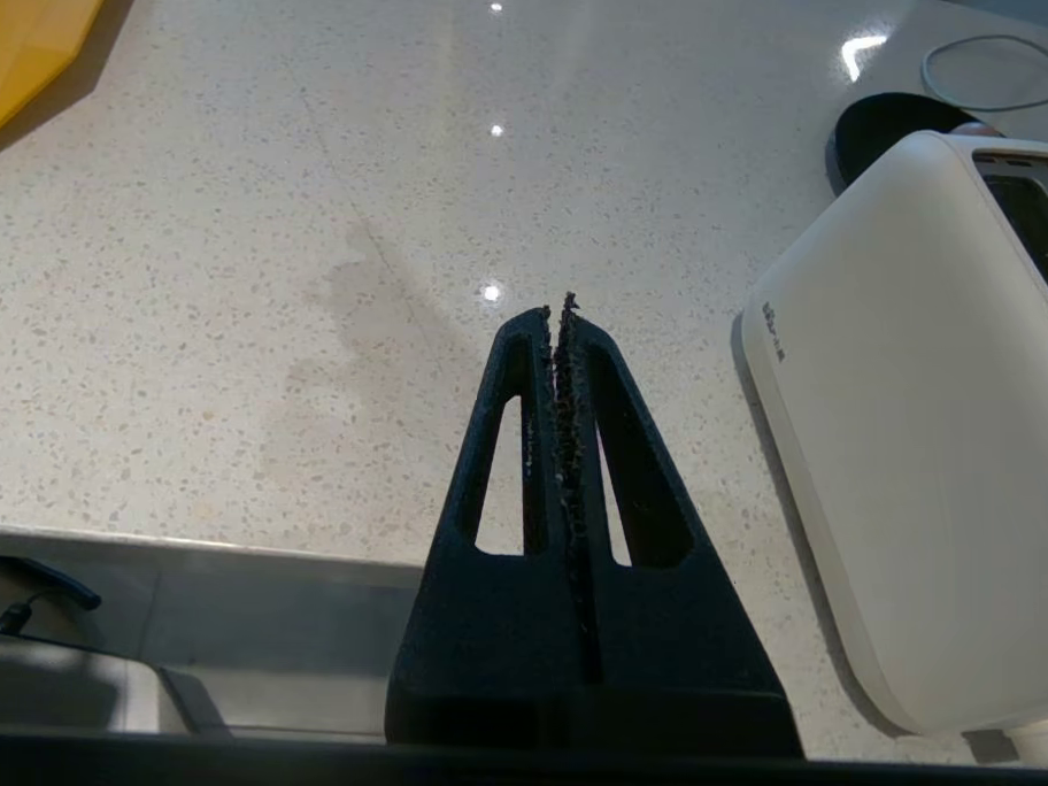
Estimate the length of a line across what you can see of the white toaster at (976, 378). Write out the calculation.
Real size: about 24.1 cm
Edge pixels: (976, 137), (976, 727)
Size in the image = 727 - 137 = 590 px
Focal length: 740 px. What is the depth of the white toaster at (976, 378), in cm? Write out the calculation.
Distance from the camera = focal length * real size / size in the image = 740 * 24.1 / 590 = 30.2 cm
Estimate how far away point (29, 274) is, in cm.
35.8
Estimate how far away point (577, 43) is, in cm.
55.0
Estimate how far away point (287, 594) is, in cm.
32.7
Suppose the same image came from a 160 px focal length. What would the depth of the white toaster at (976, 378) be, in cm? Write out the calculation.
Distance from the camera = focal length * real size / size in the image = 160 * 24.1 / 590 = 6.5 cm
